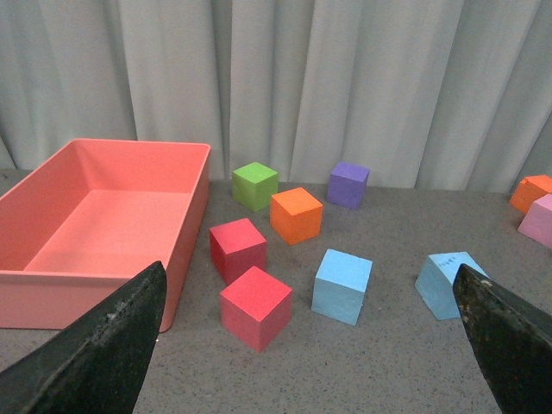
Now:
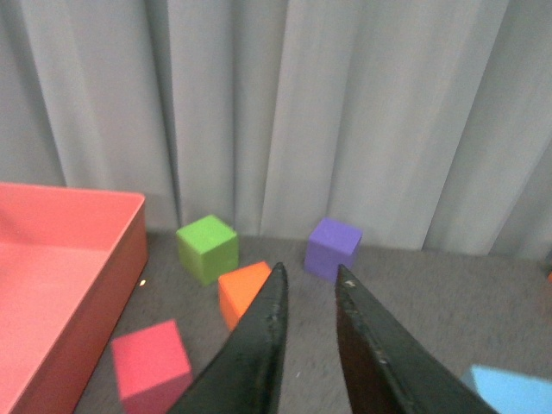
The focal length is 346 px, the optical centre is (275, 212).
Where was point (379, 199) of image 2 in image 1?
[381, 147]
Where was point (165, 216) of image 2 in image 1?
[215, 168]
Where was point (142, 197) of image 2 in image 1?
[209, 146]
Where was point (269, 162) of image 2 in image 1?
[298, 119]
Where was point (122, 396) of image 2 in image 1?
[226, 254]
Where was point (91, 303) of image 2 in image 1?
[192, 206]
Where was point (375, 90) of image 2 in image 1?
[376, 61]
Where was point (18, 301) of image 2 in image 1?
[121, 223]
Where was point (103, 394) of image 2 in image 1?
[201, 269]
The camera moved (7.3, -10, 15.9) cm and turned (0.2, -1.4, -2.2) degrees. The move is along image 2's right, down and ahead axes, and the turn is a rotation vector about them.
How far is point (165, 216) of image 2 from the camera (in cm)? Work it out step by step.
In image 1: (215, 168)
Lens distortion: small
With the camera's turn undone = (215, 168) rotated by (-0.2, 1.4, 2.2) degrees = (225, 167)
Shift in x = 225 - 165 = 60 px
Pixels from centre = 225 - 275 = -50 px
Depth = (focal length × move right - pixels from centre × move ahead) / shift = (346 × 7.3 - (-50) × 15.9) / 60 = (2525.8 - (-795)) / 60 = 3320.8 / 60 = 55.3 cm
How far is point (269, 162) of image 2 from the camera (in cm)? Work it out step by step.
In image 1: (298, 119)
Lens distortion: small
With the camera's turn undone = (298, 119) rotated by (-0.2, 1.4, 2.2) degrees = (310, 121)
Shift in x = 310 - 269 = 41 px
Pixels from centre = 310 - 275 = 35 px
Depth = (focal length × move right - pixels from centre × move ahead) / shift = (346 × 7.3 - 35 × 15.9) / 41 = (2525.8 - 556.5) / 41 = 1969.3 / 41 = 48.0 cm
